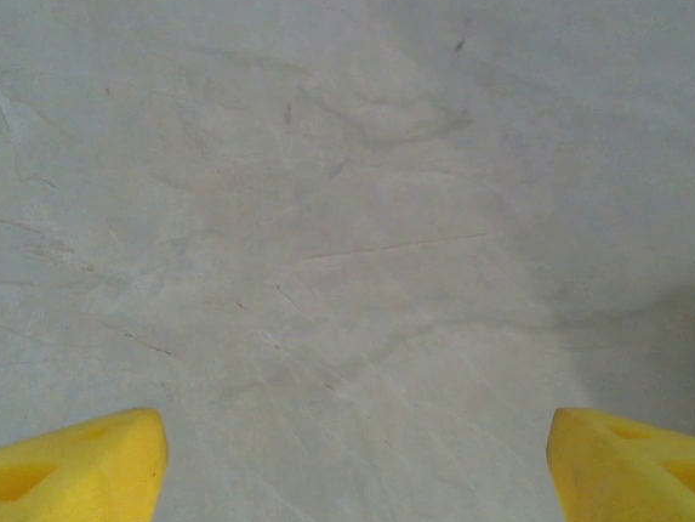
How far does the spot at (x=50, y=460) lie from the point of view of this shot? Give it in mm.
71
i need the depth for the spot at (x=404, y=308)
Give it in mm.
246
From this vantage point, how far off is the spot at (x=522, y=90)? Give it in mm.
283
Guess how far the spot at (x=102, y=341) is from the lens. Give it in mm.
229
